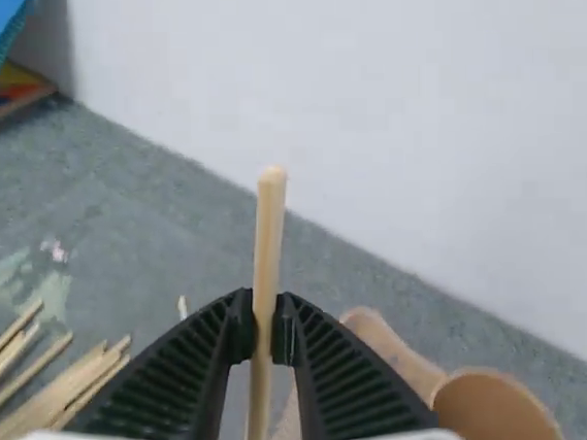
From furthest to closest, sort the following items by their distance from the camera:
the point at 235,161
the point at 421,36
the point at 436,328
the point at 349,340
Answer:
the point at 235,161 > the point at 436,328 > the point at 421,36 > the point at 349,340

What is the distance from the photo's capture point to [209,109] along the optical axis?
1.919ft

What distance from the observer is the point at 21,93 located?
0.635 metres

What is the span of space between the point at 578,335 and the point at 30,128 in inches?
28.32

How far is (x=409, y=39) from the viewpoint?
0.430 m

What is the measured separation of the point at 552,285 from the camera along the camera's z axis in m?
0.515

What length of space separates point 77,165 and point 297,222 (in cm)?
28.0

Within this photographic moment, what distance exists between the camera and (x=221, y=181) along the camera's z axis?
613 mm

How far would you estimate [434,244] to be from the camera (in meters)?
0.553

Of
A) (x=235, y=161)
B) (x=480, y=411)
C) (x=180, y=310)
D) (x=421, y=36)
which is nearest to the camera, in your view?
(x=480, y=411)

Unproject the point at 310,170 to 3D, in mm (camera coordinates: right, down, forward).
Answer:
(20, -61, 571)

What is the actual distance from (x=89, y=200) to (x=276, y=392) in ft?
1.010

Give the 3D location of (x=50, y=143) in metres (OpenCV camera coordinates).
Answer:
(-0.309, -0.097, 0.596)

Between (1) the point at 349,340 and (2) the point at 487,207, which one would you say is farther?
(2) the point at 487,207

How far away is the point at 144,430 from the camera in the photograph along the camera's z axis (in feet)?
0.258

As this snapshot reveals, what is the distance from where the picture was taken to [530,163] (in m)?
0.447

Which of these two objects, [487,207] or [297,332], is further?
[487,207]

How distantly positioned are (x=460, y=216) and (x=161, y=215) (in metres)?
0.344

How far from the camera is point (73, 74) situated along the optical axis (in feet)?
2.155

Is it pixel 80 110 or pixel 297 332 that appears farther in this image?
pixel 80 110

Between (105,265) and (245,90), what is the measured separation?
0.249 metres

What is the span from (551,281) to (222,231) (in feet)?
1.231

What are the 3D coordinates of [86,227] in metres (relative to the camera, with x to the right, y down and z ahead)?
(-0.228, 0.008, 0.518)
